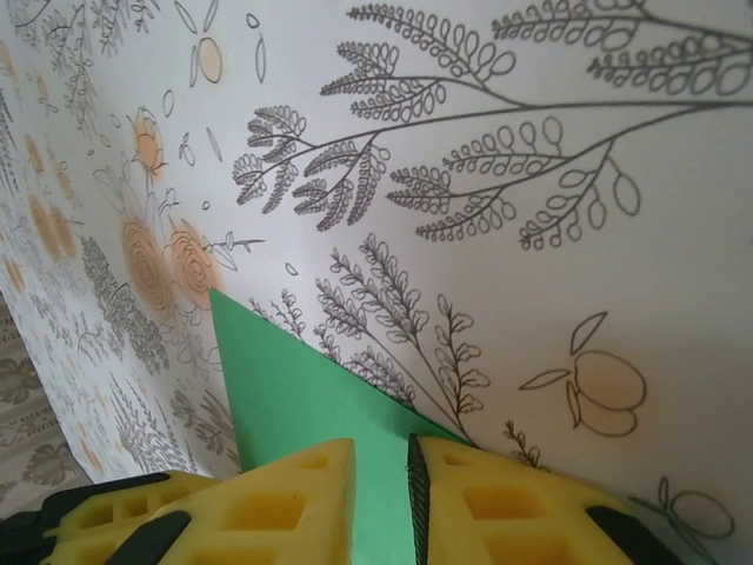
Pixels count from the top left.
Which way should I jog the tool to line it up with the green paper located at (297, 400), left or right? Answer: Left.
Is the green paper still farther away than 50 millimetres along the line the tool tip is pointing? Answer: No
